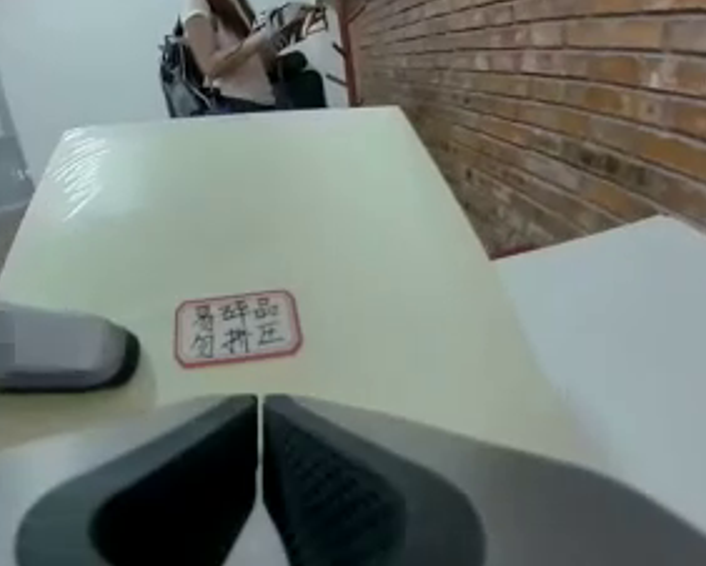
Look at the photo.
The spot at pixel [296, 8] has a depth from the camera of 901 millimetres.
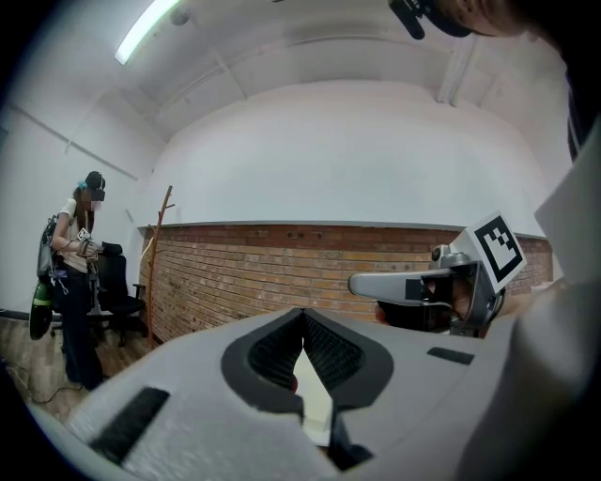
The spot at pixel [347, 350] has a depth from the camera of 61 millimetres.
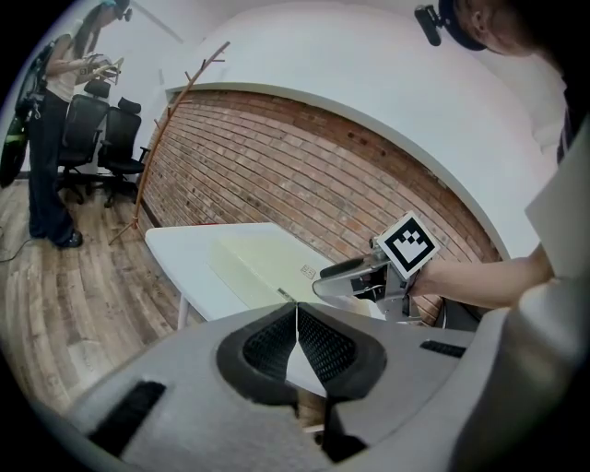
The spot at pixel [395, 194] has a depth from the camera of 588 millimetres.
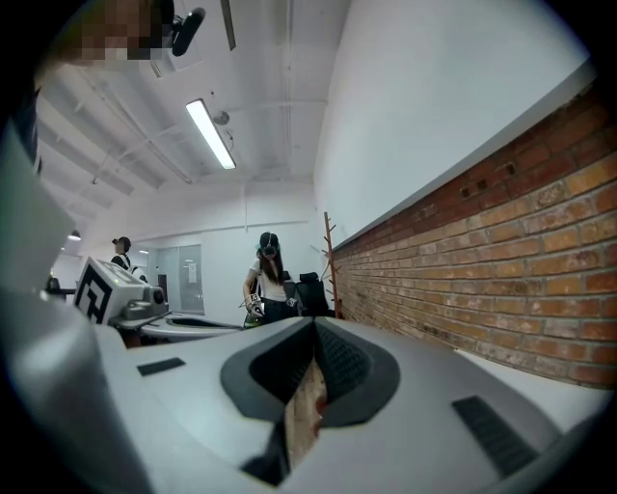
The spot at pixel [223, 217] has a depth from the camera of 2741 millimetres.
